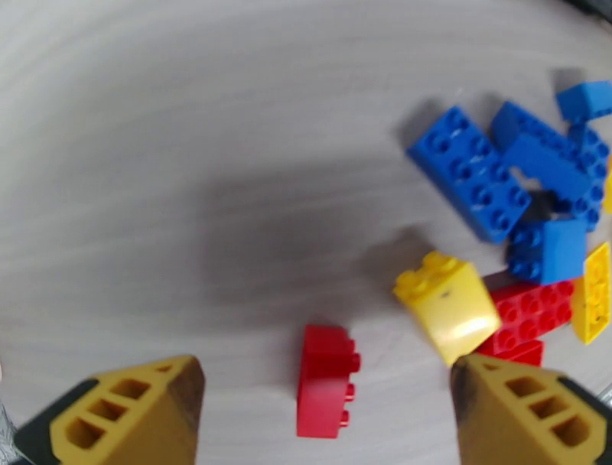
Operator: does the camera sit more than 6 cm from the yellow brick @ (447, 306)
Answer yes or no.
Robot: yes
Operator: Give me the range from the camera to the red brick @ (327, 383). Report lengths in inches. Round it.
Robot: 5 in
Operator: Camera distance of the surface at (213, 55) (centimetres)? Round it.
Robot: 14 cm
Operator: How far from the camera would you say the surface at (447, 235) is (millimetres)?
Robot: 152 mm
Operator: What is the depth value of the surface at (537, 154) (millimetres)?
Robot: 123 mm
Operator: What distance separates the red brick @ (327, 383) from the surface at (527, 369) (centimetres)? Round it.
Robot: 8 cm
